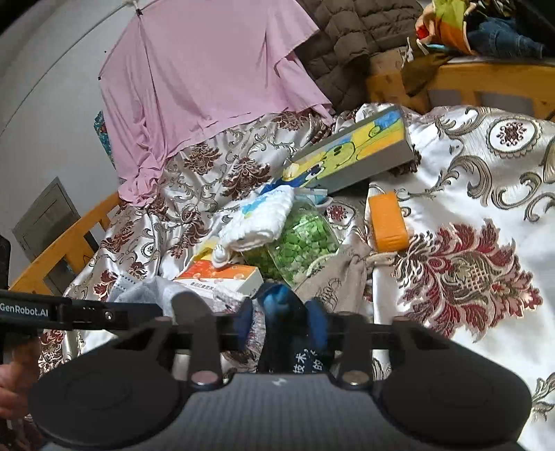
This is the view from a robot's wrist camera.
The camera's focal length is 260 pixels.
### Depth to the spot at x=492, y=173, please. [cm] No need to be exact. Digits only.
22

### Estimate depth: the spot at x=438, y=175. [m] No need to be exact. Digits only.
0.33

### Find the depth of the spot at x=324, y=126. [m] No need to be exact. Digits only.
0.82

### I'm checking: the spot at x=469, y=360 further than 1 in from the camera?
yes

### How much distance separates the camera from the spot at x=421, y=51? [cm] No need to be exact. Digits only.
39

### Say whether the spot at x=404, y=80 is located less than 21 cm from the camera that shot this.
no

